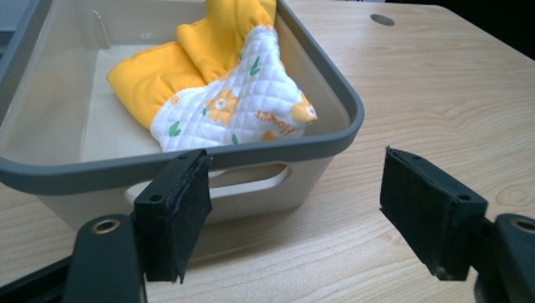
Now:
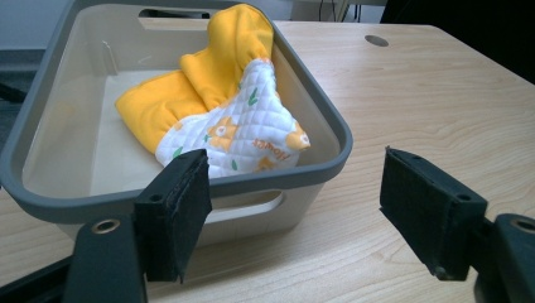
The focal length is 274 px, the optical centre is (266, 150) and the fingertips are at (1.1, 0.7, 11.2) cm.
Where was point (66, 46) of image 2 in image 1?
[50, 9]
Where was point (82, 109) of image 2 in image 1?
[71, 82]
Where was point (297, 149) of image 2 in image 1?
[302, 122]
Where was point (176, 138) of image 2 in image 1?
[172, 112]
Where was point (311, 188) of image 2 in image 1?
[318, 162]
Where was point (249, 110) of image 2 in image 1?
[251, 81]
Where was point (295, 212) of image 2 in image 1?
[301, 189]
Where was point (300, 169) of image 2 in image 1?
[308, 139]
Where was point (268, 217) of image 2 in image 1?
[271, 194]
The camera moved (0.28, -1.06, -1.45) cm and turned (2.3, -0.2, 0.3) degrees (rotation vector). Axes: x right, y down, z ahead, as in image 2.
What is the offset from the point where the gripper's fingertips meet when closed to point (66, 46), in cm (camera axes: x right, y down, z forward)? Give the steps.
Match in image 1: (50, 9)
Lens distortion: small
Corrected for the turn = (50, 9) rotated by (-2.3, 0.2, -0.3) degrees = (55, 24)
Shift in y = 24 − 46 = -22 px
Pixels from centre = 24 − 150 = -126 px
Depth = (focal length × move down − pixels from centre × move ahead) / shift = (274 × (-1.06) − (-126) × (-1.45)) / (-22) = (-290.44 − 182.7) / (-22) = -473.14 / (-22) = 21.5 cm
Right of the camera ≈ -15.9 cm
Down from the camera ≈ -8.3 cm
From the fingertips = (right, down, depth) − fingertips = (-15.9, -8.3, 21.5) − (1.1, 0.7, 11.2) = (-17.0, -9.0, 10.3) cm
Between the fingers? no
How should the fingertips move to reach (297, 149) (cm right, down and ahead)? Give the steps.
Match in image 1: (302, 122)
Lens distortion: small
Corrected for the turn = (302, 122) rotated by (-2.3, 0.2, -0.3) degrees = (303, 133)
Shift in y = 133 − 149 = -16 px
Pixels from centre = 133 − 150 = -17 px
Depth = (focal length × move down − pixels from centre × move ahead) / shift = (274 × (-1.06) − (-17) × (-1.45)) / (-16) = (-290.44 − 24.65) / (-16) = -315.09 / (-16) = 19.7 cm
Right of the camera = (x − centre x) × depth / focal length = (297 − 266) × 19.7 / 274 = 2.2 cm
Down from the camera = (y − centre y) × depth / focal length = (149 − 150) × 19.7 / 274 = -0.1 cm
From the fingertips = (right, down, depth) − fingertips = (2.2, -0.1, 19.7) − (1.1, 0.7, 11.2) = (1.1, -0.8, 8.5) cm
Between the fingers? no
